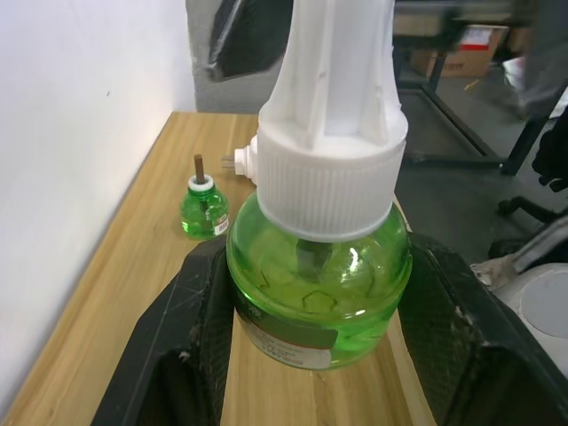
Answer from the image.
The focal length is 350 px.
depth of the bare brown wick at pixel (200, 169) (inches) = 12
distance camera to the tall white ribbed cap at pixel (332, 182) (inches) = 2
sensor-to-spot at (38, 374) distance (inches) = 9
the spot at (314, 332) depth (inches) = 3
the spot at (182, 160) distance to camera (inches) = 17
